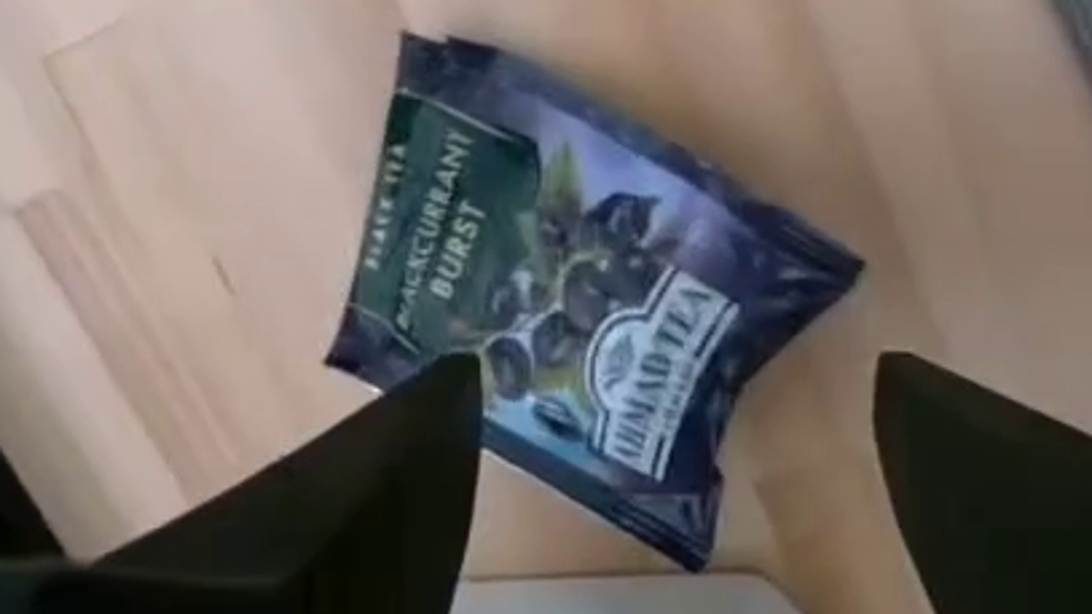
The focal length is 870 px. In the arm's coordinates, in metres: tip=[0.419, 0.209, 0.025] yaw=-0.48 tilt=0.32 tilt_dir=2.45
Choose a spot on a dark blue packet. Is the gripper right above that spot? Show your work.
Dark blue packet: pixel (578, 325)
Where the gripper would land: (707, 356)
Offset right in the picture: about -0.019 m
Offset up in the picture: about 0.001 m
Picture right, in the arm's axes = (cos(yaw), sin(yaw)) = (cos(-0.48), sin(-0.48)) = (0.887, -0.462)
Picture up, in the arm's axes = (-sin(yaw), cos(yaw)) = (0.462, 0.887)
Move = offset right * picture right + offset up * picture up = -0.019 * (0.887, -0.462) + 0.001 * (0.462, 0.887) = (-0.016, 0.010) m
Goal = tip + move = (0.419, 0.209) + (-0.016, 0.010) = (0.403, 0.219) m
Length of the move = sqrt((-0.016)^2 + 0.010^2) = 0.019 m
Lined up (within 0.02 m)? 0.019 < 0.02, so yes
